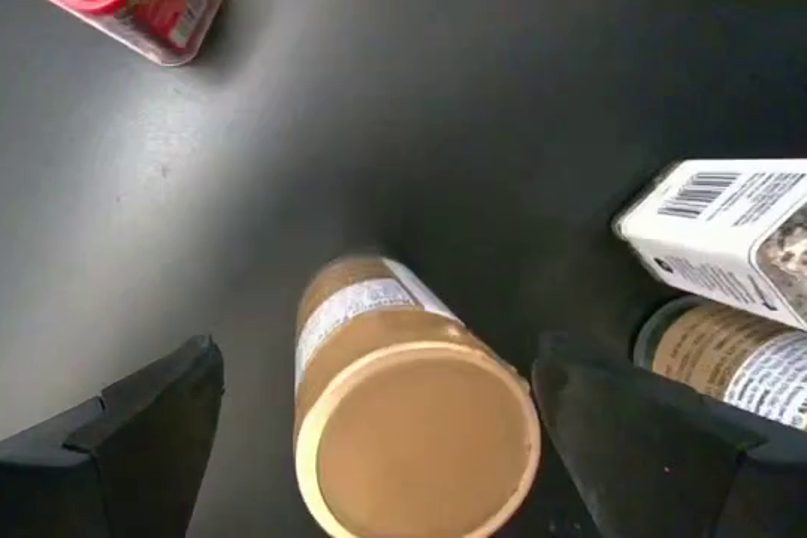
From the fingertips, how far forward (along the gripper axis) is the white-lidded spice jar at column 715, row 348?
That'd be 8.0 centimeters.
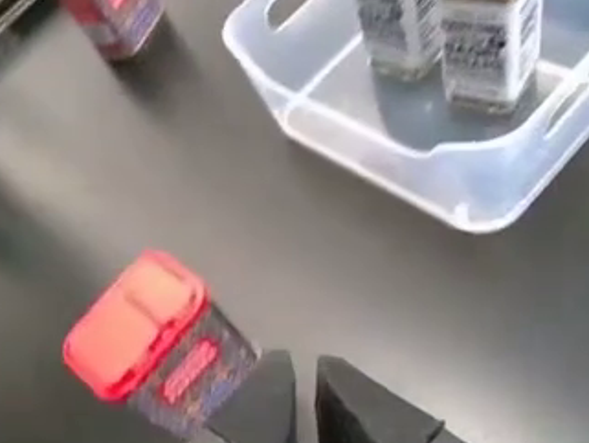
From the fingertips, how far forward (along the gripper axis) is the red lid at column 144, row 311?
That'd be 15.1 centimeters.
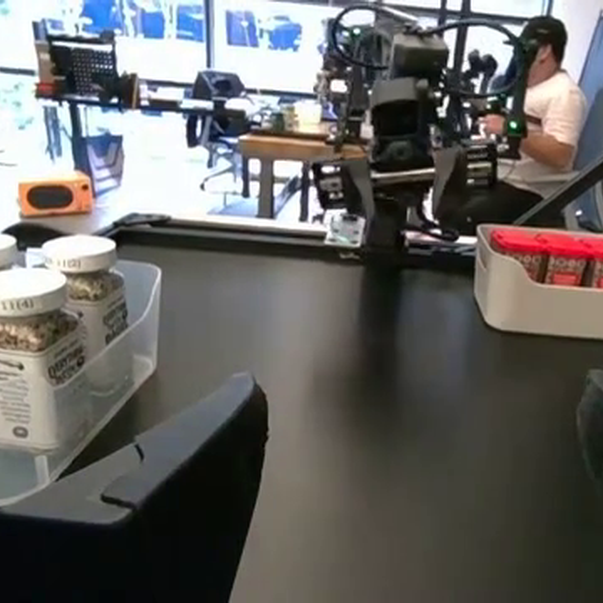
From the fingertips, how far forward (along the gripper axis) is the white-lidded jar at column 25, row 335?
That'd be 16.3 centimeters.
